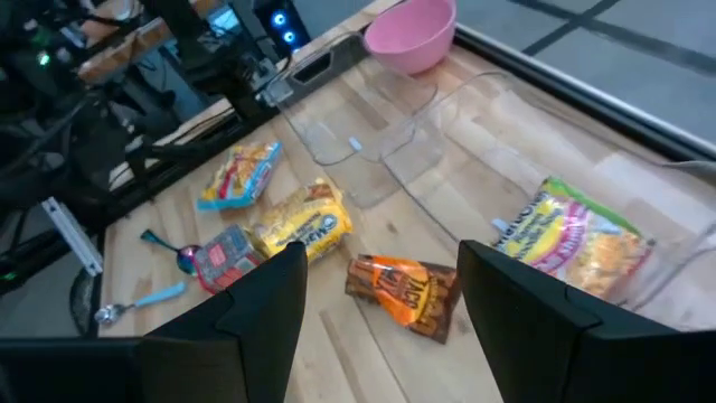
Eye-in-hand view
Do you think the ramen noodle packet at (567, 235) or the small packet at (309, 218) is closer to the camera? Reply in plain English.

Looks like the ramen noodle packet.

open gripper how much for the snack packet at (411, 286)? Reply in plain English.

Probably around 63 millimetres.

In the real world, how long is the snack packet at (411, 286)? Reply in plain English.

I'd guess 115 millimetres.

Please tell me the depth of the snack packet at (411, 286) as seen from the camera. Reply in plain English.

It's 390 millimetres away.

